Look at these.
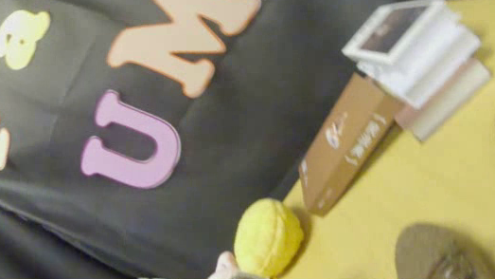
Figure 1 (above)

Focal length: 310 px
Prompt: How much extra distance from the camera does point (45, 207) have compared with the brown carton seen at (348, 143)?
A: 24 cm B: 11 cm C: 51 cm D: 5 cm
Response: C

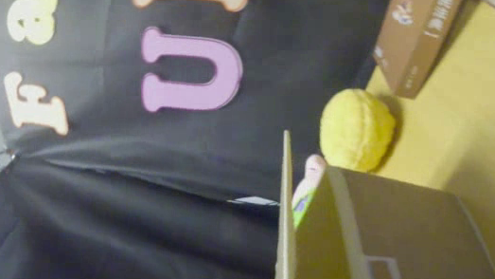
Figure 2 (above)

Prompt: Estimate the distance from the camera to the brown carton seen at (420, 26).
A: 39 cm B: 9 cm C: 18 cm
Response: A

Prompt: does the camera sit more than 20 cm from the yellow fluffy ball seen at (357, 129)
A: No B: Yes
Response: B

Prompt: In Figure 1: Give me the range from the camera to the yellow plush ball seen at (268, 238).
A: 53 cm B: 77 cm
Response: A

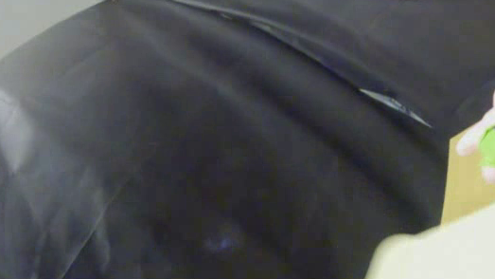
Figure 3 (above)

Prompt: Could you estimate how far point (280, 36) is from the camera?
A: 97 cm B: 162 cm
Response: A

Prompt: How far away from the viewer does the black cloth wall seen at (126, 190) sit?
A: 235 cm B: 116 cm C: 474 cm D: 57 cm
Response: D

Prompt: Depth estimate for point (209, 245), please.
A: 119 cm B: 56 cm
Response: B

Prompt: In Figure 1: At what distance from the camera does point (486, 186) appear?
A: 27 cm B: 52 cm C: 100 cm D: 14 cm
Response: A

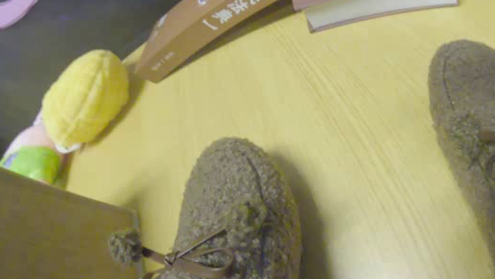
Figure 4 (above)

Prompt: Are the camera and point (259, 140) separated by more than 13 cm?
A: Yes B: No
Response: A

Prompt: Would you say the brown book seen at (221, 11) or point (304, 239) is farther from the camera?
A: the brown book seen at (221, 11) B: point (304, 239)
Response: A

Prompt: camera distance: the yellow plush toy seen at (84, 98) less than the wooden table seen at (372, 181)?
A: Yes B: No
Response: B

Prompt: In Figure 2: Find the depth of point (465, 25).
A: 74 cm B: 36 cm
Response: B

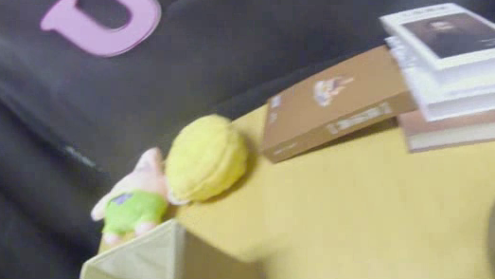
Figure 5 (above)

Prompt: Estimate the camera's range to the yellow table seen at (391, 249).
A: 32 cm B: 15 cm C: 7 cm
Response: A

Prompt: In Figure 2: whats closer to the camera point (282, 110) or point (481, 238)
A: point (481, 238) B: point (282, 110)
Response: A

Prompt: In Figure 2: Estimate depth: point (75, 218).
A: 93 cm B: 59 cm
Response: A

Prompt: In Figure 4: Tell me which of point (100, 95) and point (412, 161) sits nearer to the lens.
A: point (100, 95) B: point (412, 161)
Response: B

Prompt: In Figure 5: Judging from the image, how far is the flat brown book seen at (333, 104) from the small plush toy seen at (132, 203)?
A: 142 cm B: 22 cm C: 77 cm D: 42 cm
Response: D

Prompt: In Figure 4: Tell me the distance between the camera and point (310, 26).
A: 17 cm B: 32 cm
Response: B

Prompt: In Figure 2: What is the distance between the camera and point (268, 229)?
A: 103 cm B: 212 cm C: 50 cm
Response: A

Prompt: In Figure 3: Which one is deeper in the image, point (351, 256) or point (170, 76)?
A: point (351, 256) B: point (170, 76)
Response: B

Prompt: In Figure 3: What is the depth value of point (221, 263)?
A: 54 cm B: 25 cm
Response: A

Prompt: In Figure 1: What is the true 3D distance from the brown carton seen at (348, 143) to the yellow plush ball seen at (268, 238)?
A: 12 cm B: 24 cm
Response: B

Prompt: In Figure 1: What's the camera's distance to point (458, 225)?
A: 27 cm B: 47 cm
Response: A

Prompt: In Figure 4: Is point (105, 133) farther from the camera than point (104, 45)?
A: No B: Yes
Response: A

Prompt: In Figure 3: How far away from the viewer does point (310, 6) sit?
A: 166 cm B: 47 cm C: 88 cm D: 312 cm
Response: C

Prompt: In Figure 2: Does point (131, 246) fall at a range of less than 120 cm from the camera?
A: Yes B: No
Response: A

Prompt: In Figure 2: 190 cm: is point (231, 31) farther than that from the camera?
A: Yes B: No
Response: B

